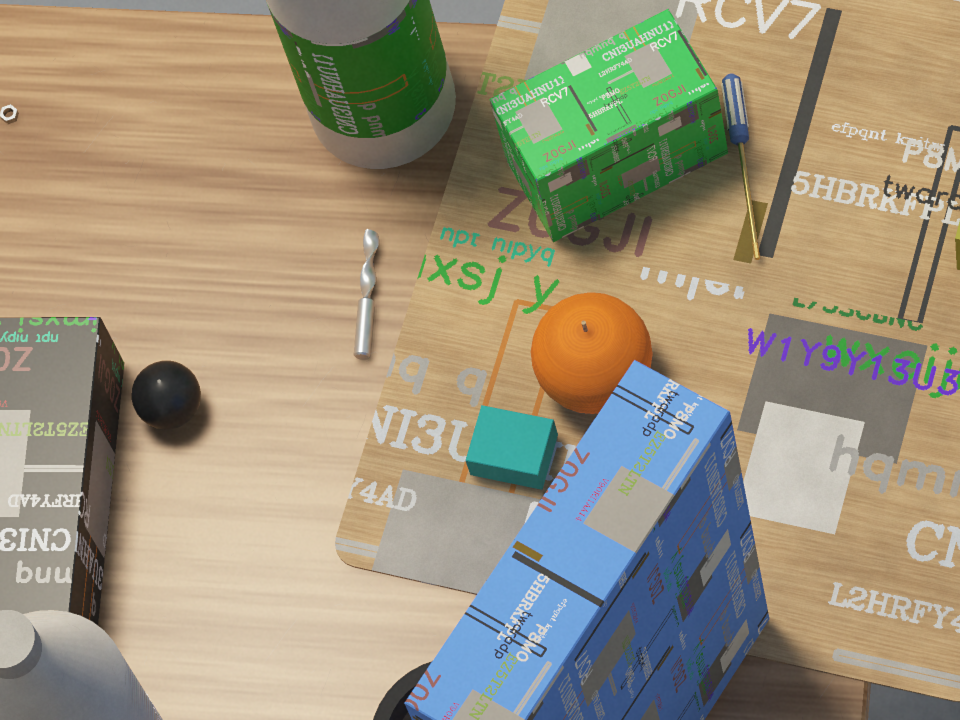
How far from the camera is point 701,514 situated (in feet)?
6.558

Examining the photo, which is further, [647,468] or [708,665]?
[708,665]

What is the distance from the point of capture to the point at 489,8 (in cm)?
330.7

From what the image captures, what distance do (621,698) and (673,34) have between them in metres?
0.438

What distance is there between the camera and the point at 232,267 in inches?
92.74

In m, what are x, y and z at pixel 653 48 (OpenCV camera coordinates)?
(0.099, -0.177, 2.283)

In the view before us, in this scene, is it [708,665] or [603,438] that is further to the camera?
[708,665]

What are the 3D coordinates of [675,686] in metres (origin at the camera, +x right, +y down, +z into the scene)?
(0.103, 0.172, 2.113)

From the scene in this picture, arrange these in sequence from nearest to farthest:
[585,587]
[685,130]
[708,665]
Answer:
[585,587] < [708,665] < [685,130]

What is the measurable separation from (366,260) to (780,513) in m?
0.289

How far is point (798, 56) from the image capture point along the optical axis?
2360 mm

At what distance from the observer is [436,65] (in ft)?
7.599

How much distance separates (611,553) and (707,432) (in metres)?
0.077

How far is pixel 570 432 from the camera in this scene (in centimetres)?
228.2

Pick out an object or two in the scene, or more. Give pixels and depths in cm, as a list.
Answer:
- screwdriver [739,138]: 233.2 cm
- box [610,125]: 226.6 cm

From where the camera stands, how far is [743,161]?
2.329 metres

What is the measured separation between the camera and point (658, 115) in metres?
2.265

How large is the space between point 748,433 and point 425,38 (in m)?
0.290
